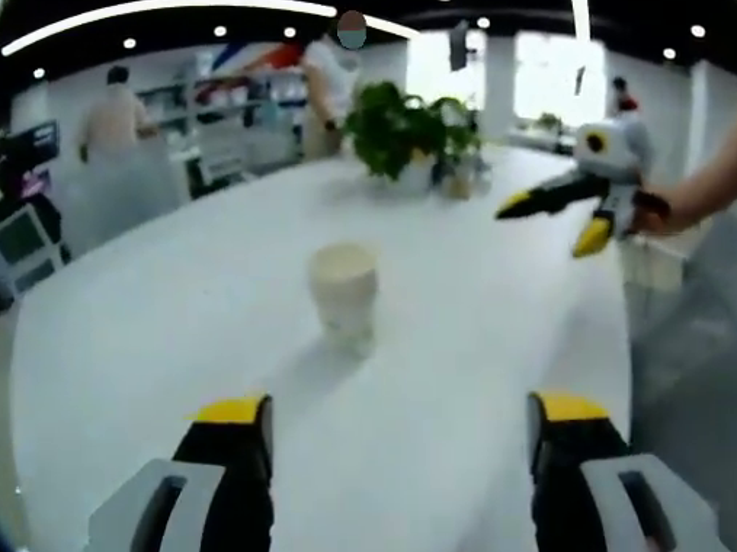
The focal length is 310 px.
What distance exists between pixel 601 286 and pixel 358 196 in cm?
63.4

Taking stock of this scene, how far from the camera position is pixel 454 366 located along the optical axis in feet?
1.037

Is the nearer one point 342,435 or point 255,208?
point 342,435

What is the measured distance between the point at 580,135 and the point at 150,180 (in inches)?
45.06

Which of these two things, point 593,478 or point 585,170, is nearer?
point 593,478

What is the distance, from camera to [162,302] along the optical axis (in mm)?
435

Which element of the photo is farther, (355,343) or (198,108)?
(198,108)

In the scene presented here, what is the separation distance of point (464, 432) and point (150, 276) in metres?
0.605

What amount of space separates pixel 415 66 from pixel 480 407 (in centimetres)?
589.2

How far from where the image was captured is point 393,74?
492.0 cm

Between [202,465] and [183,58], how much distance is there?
5.533 m

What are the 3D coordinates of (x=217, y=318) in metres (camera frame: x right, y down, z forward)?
(-0.215, 0.062, 0.400)

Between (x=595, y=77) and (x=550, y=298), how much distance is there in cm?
506.3

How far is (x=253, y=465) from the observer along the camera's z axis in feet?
0.232

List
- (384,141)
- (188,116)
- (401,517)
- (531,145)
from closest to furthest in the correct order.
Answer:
(401,517), (384,141), (531,145), (188,116)

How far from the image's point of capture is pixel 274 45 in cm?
422.1

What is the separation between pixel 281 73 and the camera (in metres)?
4.494

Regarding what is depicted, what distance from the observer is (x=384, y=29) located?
14.318ft

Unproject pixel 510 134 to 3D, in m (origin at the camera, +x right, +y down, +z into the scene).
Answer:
(1.553, -1.565, 2.900)

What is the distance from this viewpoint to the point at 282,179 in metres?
1.065

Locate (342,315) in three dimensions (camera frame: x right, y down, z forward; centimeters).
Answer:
(-2.5, 3.8, 29.5)

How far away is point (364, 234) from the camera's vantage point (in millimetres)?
611

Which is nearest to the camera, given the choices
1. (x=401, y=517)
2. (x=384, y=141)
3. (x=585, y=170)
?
(x=401, y=517)
